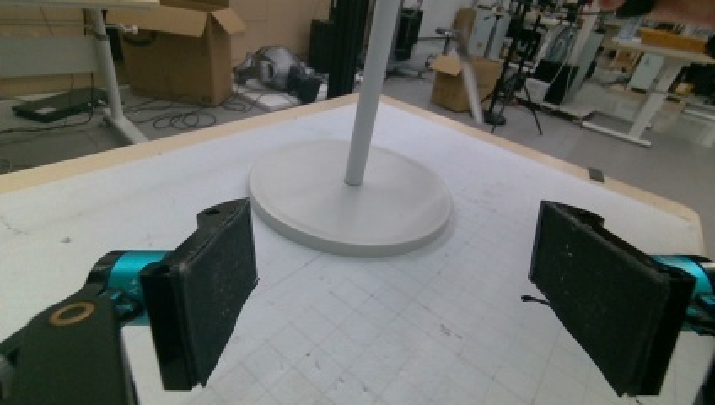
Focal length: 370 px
Operator: Find the depth of the point at column 162, row 232. I need it in meters. Reply in plain English.
Robot: Seen from the camera, the point at column 162, row 232 lies at a depth of 0.30 m.
Operator: Give me the depth of the point at column 636, row 210. I need it in meters. Reply in plain English.
Robot: From where the picture was taken, the point at column 636, row 210 is about 0.46 m away.
Operator: Estimate, in the real 3D scene, the distance from the point at column 226, row 51 to the point at column 162, row 232. I need it in meters. Reply in plain English.
Robot: The 3D distance between the point at column 226, row 51 and the point at column 162, row 232 comes to 2.18 m.
Operator: How far from the camera would you say the point at column 226, row 51 is in meters? Reply in plain English.
Robot: The depth of the point at column 226, row 51 is 2.17 m.
Operator: What's the distance to the point at column 152, row 27 from the camera position in meters? Reply in plain English.
Robot: From the lens, the point at column 152, row 27 is about 1.84 m away.
Operator: Measure how far the point at column 486, row 24 and the point at column 633, row 176 are from each other. I need it in meters. Reply in plain English.
Robot: The real-world distance between the point at column 486, row 24 and the point at column 633, row 176 is approximately 1.98 m.
